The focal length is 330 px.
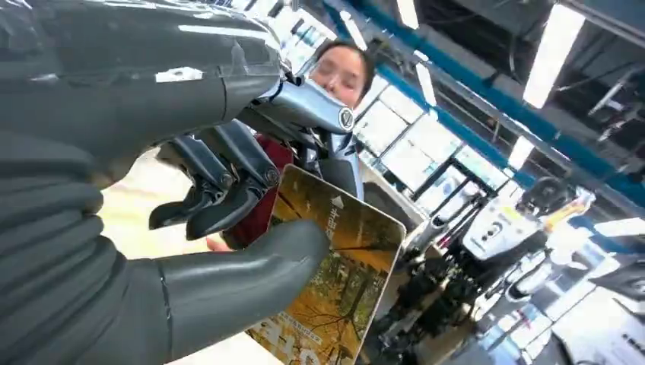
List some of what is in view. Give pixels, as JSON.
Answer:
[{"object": "card", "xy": [335, 289]}]

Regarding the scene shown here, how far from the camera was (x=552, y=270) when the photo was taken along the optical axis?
126.4cm

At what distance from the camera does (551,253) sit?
1254 mm
